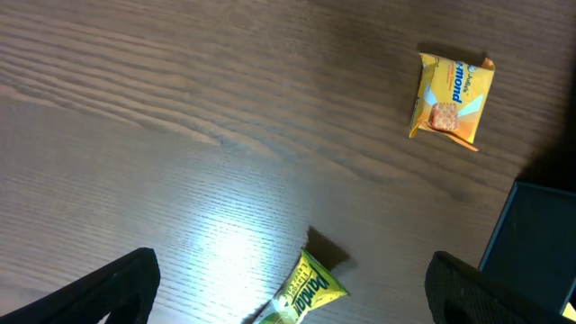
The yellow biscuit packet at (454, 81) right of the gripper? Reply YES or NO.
YES

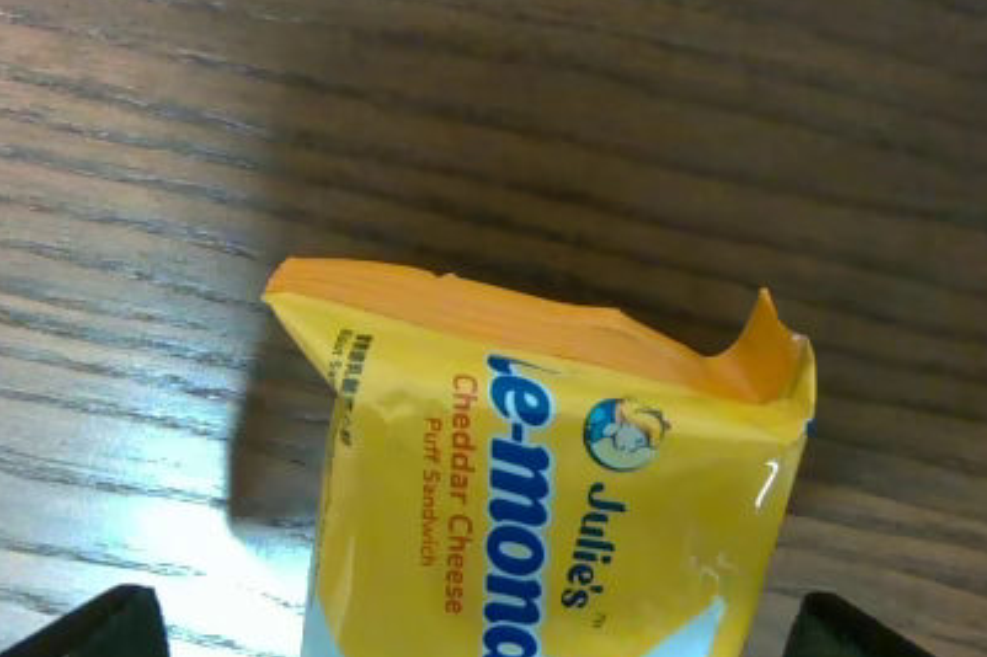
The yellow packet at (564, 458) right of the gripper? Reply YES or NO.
YES

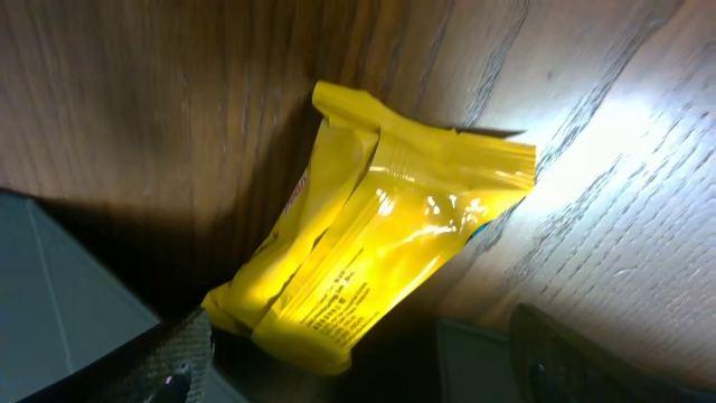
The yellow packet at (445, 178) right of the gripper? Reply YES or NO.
YES

